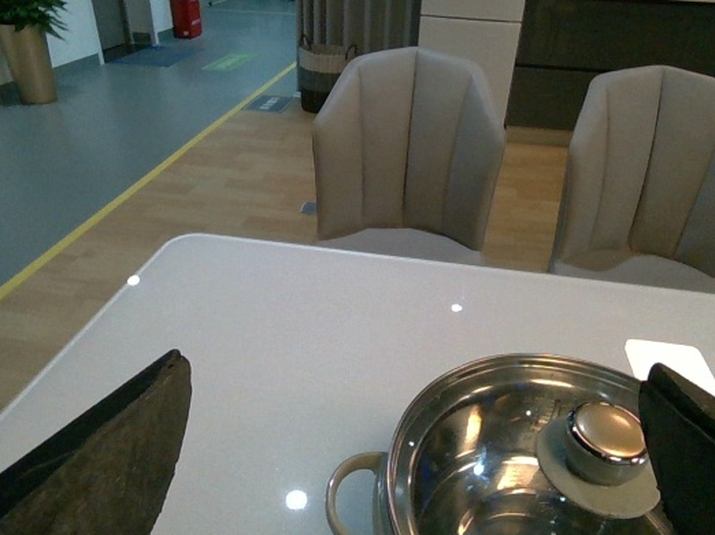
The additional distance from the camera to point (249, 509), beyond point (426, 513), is 68 millimetres.
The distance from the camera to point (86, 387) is 595 millimetres.
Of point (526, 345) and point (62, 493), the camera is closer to point (62, 493).
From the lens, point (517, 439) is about 423 millimetres away.
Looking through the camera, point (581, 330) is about 696 millimetres away.
